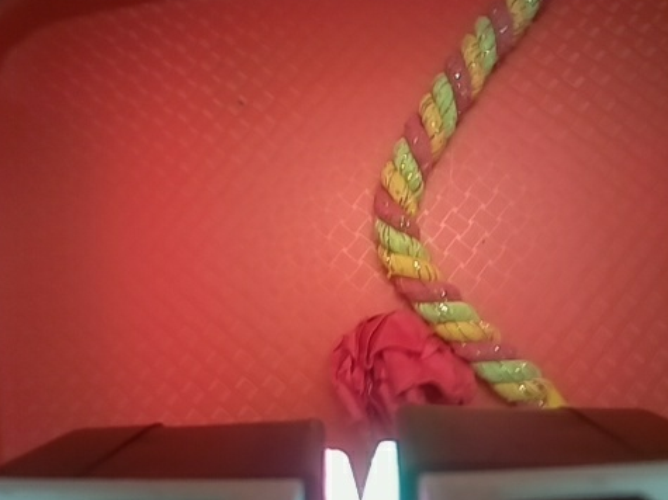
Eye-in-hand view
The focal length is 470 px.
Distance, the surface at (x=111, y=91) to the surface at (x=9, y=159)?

About 5.8 centimeters

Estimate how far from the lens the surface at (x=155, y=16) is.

About 21.2 centimeters

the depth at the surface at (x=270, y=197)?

About 19.5 centimeters

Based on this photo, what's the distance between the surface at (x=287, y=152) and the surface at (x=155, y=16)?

About 9.2 centimeters

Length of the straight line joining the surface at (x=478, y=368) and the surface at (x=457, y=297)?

About 2.7 centimeters

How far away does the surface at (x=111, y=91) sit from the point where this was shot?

About 20.9 centimeters

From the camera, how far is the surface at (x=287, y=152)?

About 19.7 centimeters

